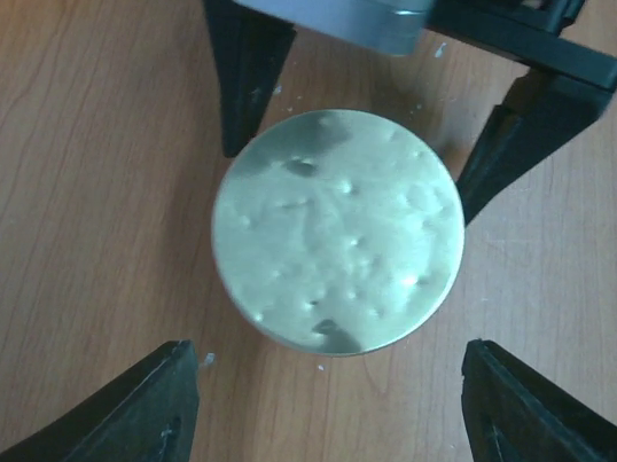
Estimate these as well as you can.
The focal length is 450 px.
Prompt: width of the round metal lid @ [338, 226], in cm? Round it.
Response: 8 centimeters

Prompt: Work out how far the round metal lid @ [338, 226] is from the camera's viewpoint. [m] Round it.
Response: 0.14 meters

